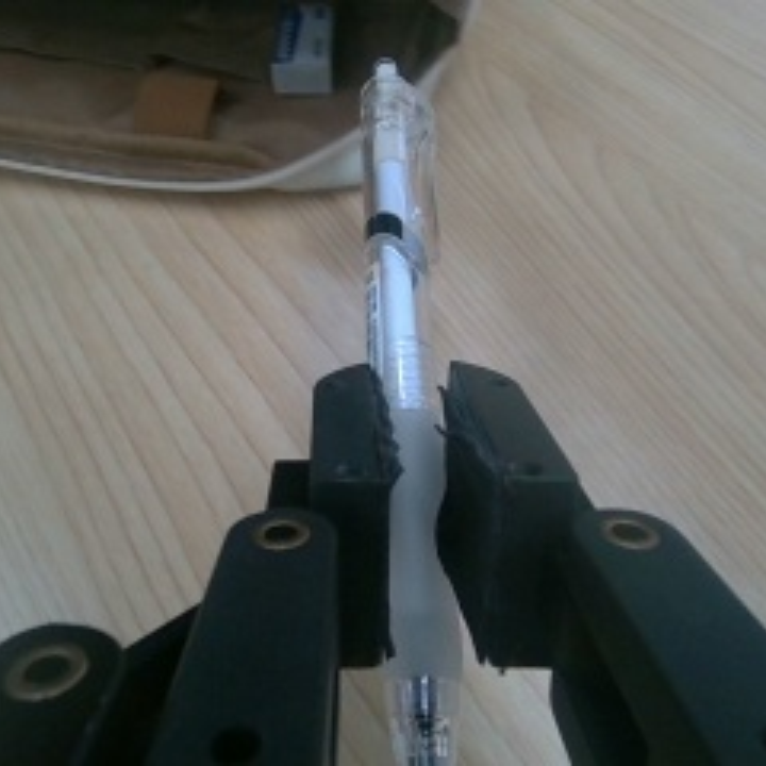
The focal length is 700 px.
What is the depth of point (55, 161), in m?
0.219
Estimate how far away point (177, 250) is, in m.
0.202
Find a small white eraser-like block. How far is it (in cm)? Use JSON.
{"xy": [301, 62], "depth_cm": 20.7}
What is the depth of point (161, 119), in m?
0.213
